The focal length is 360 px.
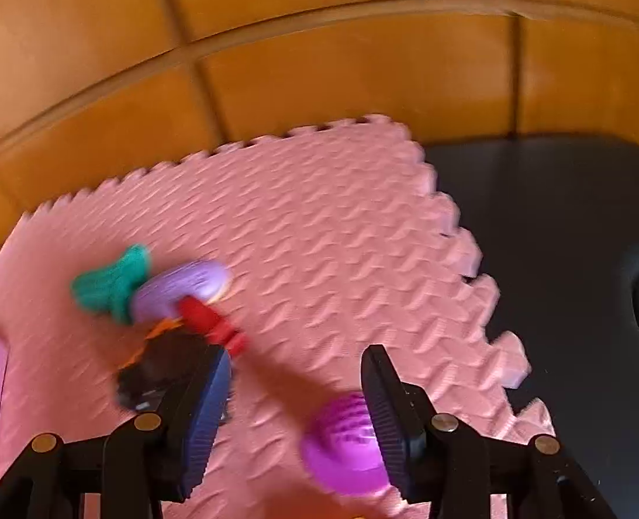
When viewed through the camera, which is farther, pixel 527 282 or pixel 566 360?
pixel 527 282

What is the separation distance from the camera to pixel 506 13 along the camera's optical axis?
1.026ft

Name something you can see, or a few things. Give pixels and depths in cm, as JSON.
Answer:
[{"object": "pink foam mat", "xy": [332, 229], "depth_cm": 28.3}]

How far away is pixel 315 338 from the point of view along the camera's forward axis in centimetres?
21.9

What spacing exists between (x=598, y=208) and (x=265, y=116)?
0.382 metres

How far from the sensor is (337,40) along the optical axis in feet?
1.125

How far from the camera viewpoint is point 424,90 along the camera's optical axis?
0.389m

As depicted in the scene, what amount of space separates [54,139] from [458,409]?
1.768ft

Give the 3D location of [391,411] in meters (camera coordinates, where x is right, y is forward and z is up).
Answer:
(0.018, 0.083, -0.038)

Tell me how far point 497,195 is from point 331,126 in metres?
0.210

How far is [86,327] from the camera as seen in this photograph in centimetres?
25.4

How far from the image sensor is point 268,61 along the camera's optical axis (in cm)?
35.4

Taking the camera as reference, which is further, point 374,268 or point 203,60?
point 203,60

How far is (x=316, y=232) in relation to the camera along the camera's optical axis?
0.932 ft

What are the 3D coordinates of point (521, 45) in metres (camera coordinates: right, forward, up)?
(0.257, 0.339, 0.264)

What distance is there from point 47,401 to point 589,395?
0.375 m

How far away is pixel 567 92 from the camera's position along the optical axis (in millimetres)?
376

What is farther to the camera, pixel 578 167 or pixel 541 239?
pixel 578 167
